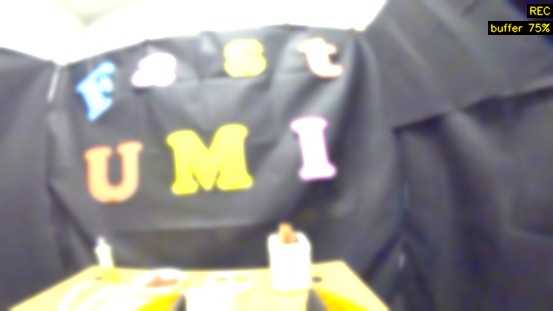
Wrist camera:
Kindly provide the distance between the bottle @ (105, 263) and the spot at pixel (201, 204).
46.3 centimetres
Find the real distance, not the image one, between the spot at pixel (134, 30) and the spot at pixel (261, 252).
156.2 centimetres
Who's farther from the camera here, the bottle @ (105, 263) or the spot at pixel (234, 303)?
the bottle @ (105, 263)
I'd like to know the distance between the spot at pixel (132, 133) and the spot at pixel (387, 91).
119.8 centimetres
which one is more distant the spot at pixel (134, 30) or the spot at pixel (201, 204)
the spot at pixel (134, 30)
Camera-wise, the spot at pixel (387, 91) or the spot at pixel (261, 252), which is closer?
the spot at pixel (261, 252)
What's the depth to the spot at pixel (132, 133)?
93.7 centimetres
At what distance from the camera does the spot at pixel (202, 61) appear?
103.6 centimetres
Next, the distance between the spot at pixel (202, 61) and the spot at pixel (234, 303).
111.3 centimetres
